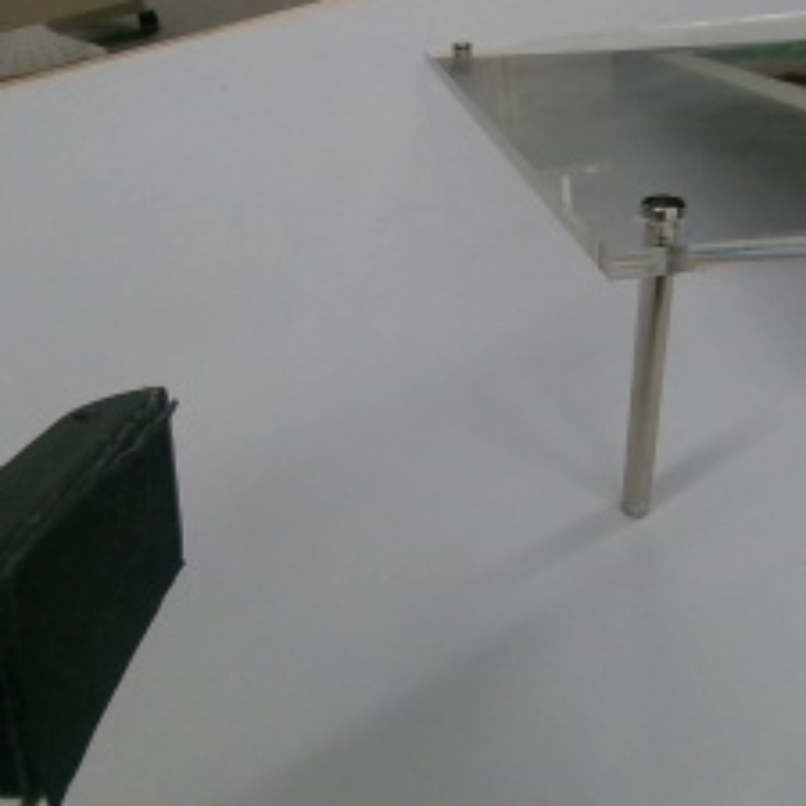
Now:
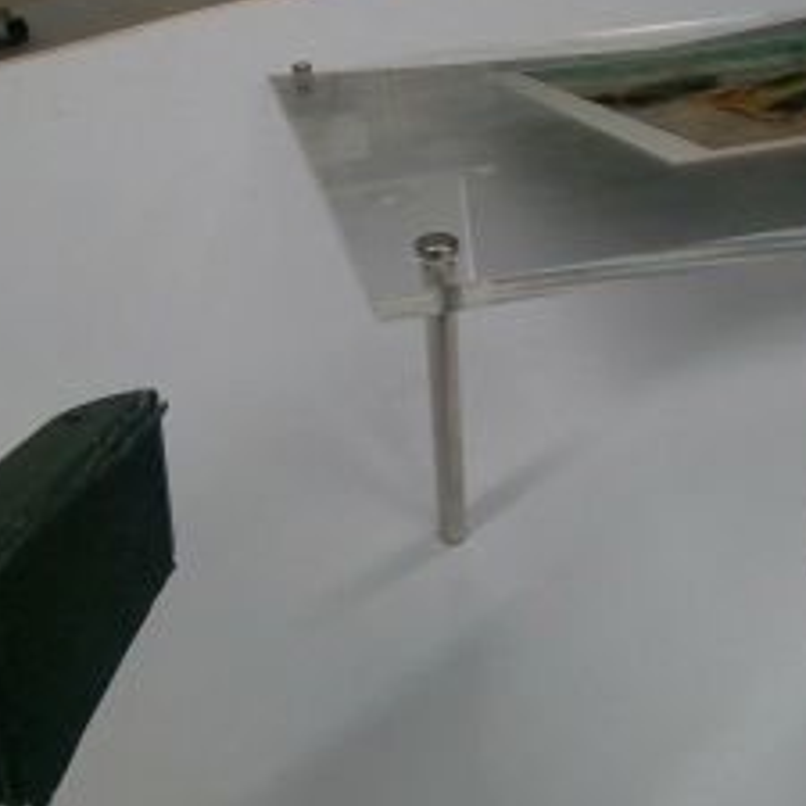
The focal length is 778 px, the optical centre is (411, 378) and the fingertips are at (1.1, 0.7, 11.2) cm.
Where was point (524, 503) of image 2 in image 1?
[711, 479]
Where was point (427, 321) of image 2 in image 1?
[644, 284]
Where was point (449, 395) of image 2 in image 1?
[656, 363]
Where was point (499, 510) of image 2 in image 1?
[685, 485]
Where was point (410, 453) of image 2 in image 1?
[594, 425]
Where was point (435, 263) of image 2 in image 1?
[659, 224]
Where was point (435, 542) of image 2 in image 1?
[616, 515]
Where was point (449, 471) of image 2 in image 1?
[641, 441]
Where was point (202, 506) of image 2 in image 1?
[365, 477]
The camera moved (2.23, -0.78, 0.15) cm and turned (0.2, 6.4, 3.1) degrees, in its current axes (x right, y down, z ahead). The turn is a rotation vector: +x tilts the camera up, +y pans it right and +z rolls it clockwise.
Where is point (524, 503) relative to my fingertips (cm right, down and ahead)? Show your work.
In image 1: (711, 479)
Lens distortion: small
Corrected for the turn = (711, 479) rotated by (-0.2, -6.4, -3.1) degrees = (620, 465)
Shift in x = 620 - 524 = 96 px
Pixels from centre = 620 - 411 = 209 px
Depth = (focal length × move right - pixels from centre × move ahead) / shift = (778 × 2.23 - 209 × 0.15) / 96 = (1734.94 - 31.35) / 96 = 1703.59 / 96 = 17.7 cm
Right of the camera = (x - centre x) × depth / focal length = (524 - 411) × 17.7 / 778 = 2.6 cm
Down from the camera = (y - centre y) × depth / focal length = (503 - 378) × 17.7 / 778 = 2.8 cm
From the fingertips = (right, down, depth) - fingertips = (2.6, 2.8, 17.7) - (1.1, 0.7, 11.2) = (1.5, 2.1, 6.5) cm
Would the fingertips close on that exact spot? no
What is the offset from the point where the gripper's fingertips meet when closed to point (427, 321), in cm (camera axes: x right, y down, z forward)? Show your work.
In image 1: (644, 284)
Lens distortion: small
Corrected for the turn = (644, 284) rotated by (-0.2, -6.4, -3.1) degrees = (547, 279)
Shift in x = 547 - 427 = 120 px
Pixels from centre = 547 - 411 = 136 px
Depth = (focal length × move right - pixels from centre × move ahead) / shift = (778 × 2.23 - 136 × 0.15) / 120 = (1734.94 - 20.4) / 120 = 1714.54 / 120 = 14.3 cm
Right of the camera = (x - centre x) × depth / focal length = (427 - 411) × 14.3 / 778 = 0.3 cm
Down from the camera = (y - centre y) × depth / focal length = (321 - 378) × 14.3 / 778 = -1.0 cm
From the fingertips = (right, down, depth) - fingertips = (0.3, -1.0, 14.3) - (1.1, 0.7, 11.2) = (-0.8, -1.7, 3.1) cm
Would the fingertips close on that exact spot? no
